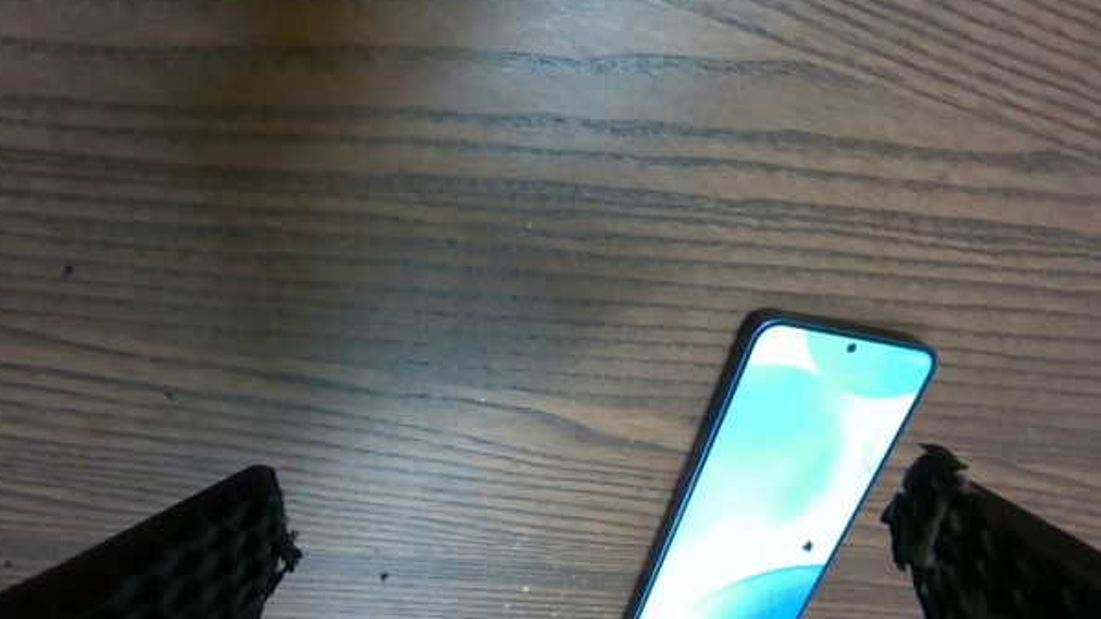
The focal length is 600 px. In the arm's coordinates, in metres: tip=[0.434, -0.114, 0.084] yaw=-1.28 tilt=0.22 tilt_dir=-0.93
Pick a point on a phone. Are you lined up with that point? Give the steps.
Phone: pixel (826, 379)
Where the gripper would land: (508, 292)
Offset right in the image ~ 0.107 m
Offset up in the image ~ -0.036 m
Image right, in the arm's axes = (cos(yaw), sin(yaw)) = (cos(-1.28), sin(-1.28)) = (0.287, -0.958)
Image up, in the arm's axes = (-sin(yaw), cos(yaw)) = (0.958, 0.287)
Move = offset right * image right + offset up * image up = 0.107 * (0.287, -0.958) + (-0.036) * (0.958, 0.287) = (-0.004, -0.113) m
Target = tip + move = (0.434, -0.114) + (-0.004, -0.113) = (0.430, -0.227) m
Length of the move = sqrt((-0.004)**2 + (-0.113)**2) = 0.113 m
Lined up (within 0.02 m)? 0.113 >= 0.02, so no
